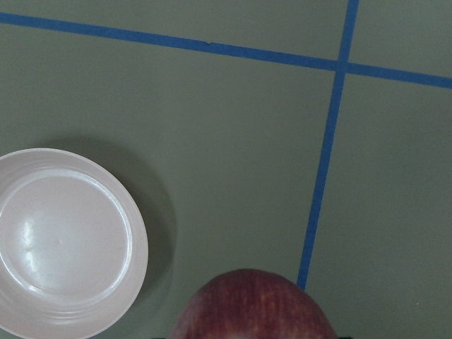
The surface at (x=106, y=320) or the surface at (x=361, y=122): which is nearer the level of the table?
the surface at (x=361, y=122)
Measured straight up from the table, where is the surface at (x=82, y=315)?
1.6 cm
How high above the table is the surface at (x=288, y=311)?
20.3 cm
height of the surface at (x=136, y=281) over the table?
2.0 cm
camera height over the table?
34.1 cm
